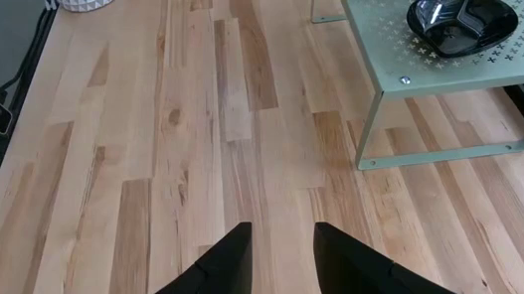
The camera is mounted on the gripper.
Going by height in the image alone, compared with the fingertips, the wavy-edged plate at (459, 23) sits higher.
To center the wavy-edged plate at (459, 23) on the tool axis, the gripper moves 6.8 in to the right and 3.4 in up.
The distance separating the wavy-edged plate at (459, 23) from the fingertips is 11.7 in.
